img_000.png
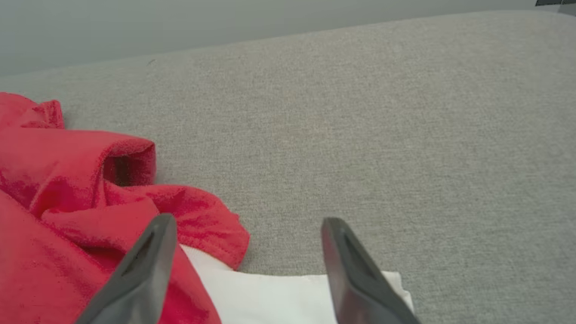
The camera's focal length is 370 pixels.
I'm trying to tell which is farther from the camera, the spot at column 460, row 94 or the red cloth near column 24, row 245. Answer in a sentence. Out of the spot at column 460, row 94 and the red cloth near column 24, row 245, the one further from the camera is the spot at column 460, row 94.
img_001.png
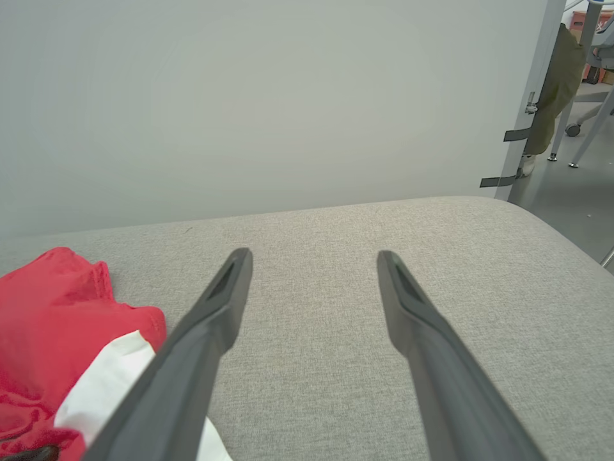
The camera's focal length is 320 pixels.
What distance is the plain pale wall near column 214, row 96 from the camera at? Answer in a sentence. As far as I can tell, the plain pale wall near column 214, row 96 is 529 millimetres from the camera.
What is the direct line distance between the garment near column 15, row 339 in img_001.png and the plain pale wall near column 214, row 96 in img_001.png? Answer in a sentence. The 3D distance between the garment near column 15, row 339 in img_001.png and the plain pale wall near column 214, row 96 in img_001.png comes to 445 millimetres.
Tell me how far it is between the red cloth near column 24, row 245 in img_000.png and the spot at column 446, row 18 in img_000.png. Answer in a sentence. In the real scene, the red cloth near column 24, row 245 in img_000.png and the spot at column 446, row 18 in img_000.png are separated by 436 millimetres, point to point.
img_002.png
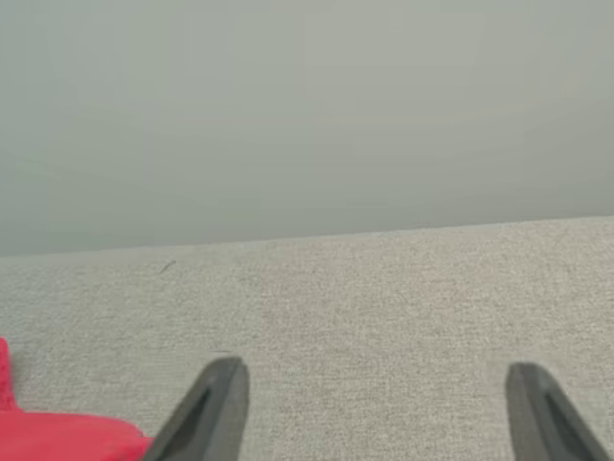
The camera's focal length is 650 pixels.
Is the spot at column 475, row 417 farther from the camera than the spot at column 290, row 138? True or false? false
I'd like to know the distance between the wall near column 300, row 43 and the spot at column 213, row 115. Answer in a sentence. Going straight from the wall near column 300, row 43 to the spot at column 213, row 115 covers 105 millimetres.
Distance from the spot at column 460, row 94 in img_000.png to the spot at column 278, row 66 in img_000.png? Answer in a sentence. In the real scene, the spot at column 278, row 66 in img_000.png and the spot at column 460, row 94 in img_000.png are separated by 150 millimetres, point to point.
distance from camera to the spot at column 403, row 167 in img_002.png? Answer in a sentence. The distance from the camera to the spot at column 403, row 167 in img_002.png comes out to 623 millimetres.
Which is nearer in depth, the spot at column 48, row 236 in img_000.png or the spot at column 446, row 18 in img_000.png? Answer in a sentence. Of the spot at column 48, row 236 in img_000.png and the spot at column 446, row 18 in img_000.png, the lower depth value goes to the spot at column 48, row 236 in img_000.png.
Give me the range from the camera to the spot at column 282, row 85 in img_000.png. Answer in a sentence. Relative to the camera, the spot at column 282, row 85 in img_000.png sits at a depth of 322 millimetres.
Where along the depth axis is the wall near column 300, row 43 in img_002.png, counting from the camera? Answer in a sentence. The wall near column 300, row 43 in img_002.png is at a depth of 575 millimetres.
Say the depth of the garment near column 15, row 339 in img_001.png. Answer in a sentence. The camera sees the garment near column 15, row 339 in img_001.png at a depth of 208 millimetres.
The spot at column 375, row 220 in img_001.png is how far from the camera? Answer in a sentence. The range from the camera to the spot at column 375, row 220 in img_001.png is 399 millimetres.
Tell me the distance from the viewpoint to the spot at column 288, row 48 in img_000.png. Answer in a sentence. The distance between the lens and the spot at column 288, row 48 in img_000.png is 386 millimetres.
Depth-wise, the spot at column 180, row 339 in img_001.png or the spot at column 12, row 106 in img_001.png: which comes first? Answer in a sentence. From the camera's viewpoint, the closer of the spot at column 180, row 339 in img_001.png and the spot at column 12, row 106 in img_001.png is the spot at column 180, row 339 in img_001.png.
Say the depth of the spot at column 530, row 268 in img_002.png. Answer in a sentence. The spot at column 530, row 268 in img_002.png sits 382 millimetres from the camera.
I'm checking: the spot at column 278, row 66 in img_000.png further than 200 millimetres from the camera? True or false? true
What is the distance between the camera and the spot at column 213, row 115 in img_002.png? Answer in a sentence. The distance from the camera to the spot at column 213, row 115 in img_002.png is 619 millimetres.
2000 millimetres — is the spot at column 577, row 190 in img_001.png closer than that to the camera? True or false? true
